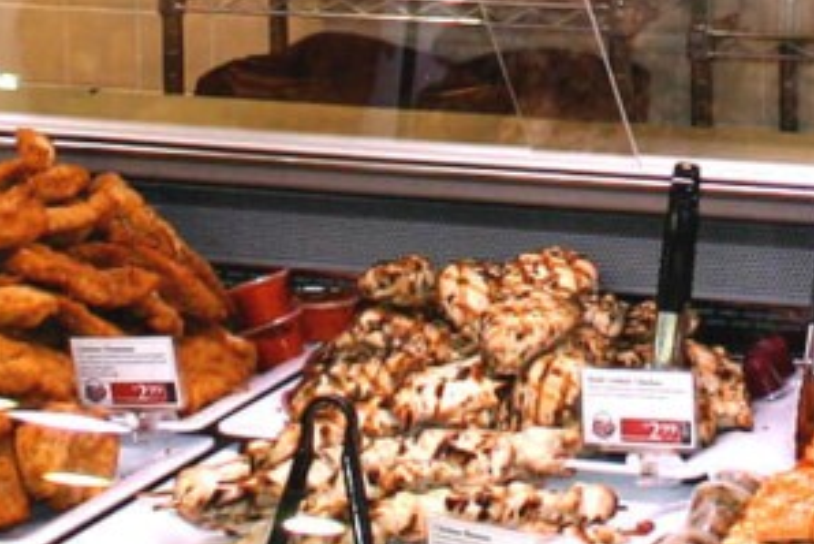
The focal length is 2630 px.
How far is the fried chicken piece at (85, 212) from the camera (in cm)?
281.1
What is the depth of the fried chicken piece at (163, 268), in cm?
280.3
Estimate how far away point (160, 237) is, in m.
2.846
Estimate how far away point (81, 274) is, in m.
2.748
